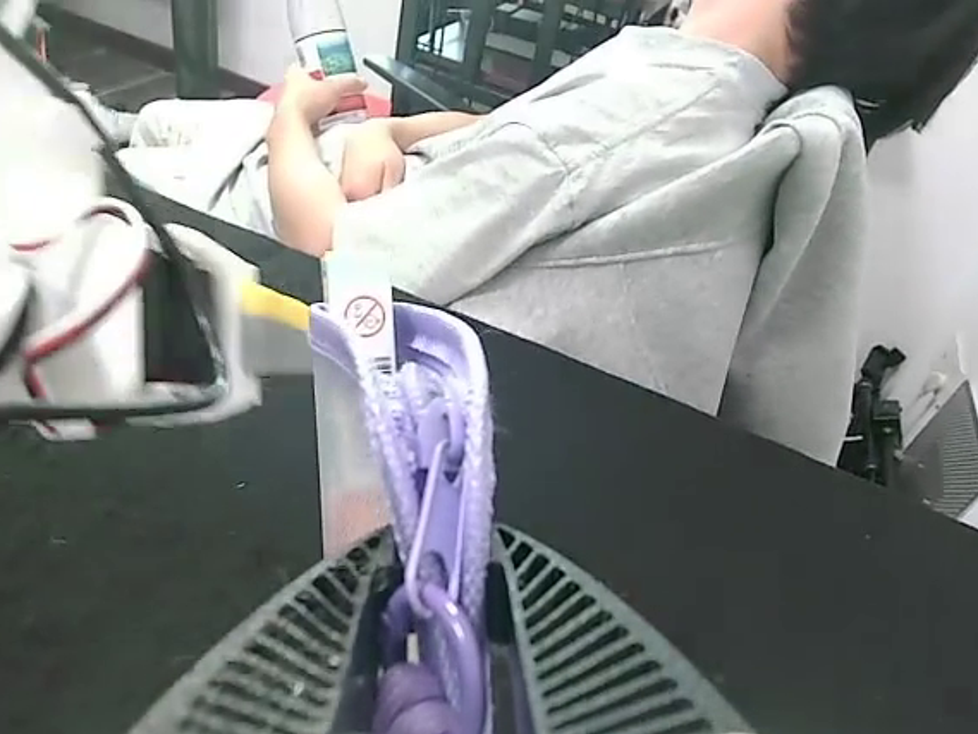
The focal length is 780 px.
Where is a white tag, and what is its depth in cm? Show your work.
Pixel: (356, 287)
Opposite edges: (331, 314), (391, 310)
Size in pixels = √((391 − 331)² + (314 − 310)²) = 60 px
Physical size ≈ 1.2 cm
Depth = focal length × physical size ÷ size in pixels = 780 × 1.2 ÷ 60 = 15.6 cm
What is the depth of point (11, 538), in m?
0.349
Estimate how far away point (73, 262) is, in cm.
17.5
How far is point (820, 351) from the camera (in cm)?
59.5
